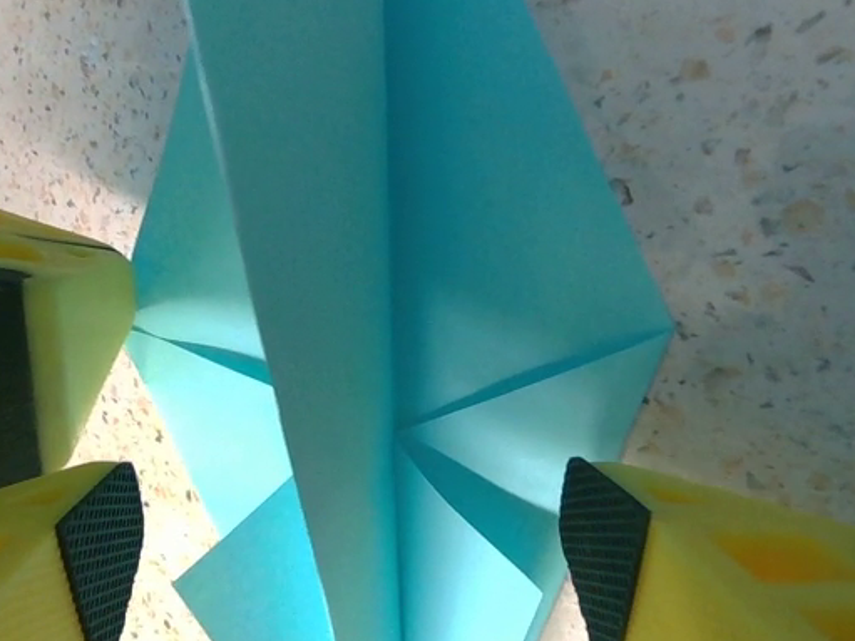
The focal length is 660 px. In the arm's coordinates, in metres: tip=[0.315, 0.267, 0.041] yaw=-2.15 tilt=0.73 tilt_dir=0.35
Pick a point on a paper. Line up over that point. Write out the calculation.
Paper: at (400, 307)
Spot straight below the gripper: (453, 435)
Gap right in the picture ≈ -0.010 m
Gap up in the picture ≈ 0.022 m
Picture right, in the arm's axes = (cos(yaw), sin(yaw)) = (cos(-2.15), sin(-2.15)) = (-0.547, -0.837)
Picture up, in the arm's axes = (-sin(yaw), cos(yaw)) = (0.837, -0.547)
Move = gap right × picture right + gap up × picture up = -0.010 × (-0.547, -0.837) + 0.022 × (0.837, -0.547) = (0.024, -0.004) m
Target = tip + move = (0.315, 0.267) + (0.024, -0.004) = (0.339, 0.263) m
Distance to move = √(0.024² + (-0.004)²) = 0.024 m
Already lined up (within 0.02 m)? 0.024 ≥ 0.02, so no
